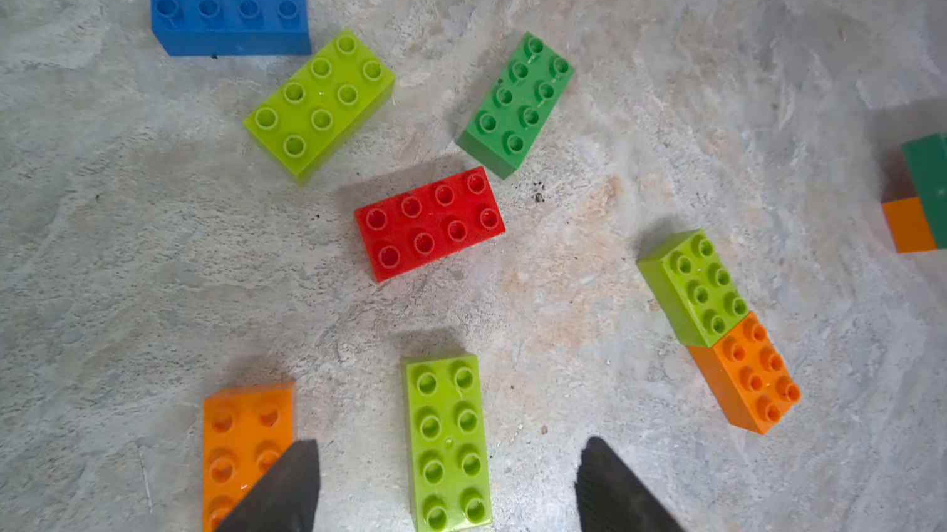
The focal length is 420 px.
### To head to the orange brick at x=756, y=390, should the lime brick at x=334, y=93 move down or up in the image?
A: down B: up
A

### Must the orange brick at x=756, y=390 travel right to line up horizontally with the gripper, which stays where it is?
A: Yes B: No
B

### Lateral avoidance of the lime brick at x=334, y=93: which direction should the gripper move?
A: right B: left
A

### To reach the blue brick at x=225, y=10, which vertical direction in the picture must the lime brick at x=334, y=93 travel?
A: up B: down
A

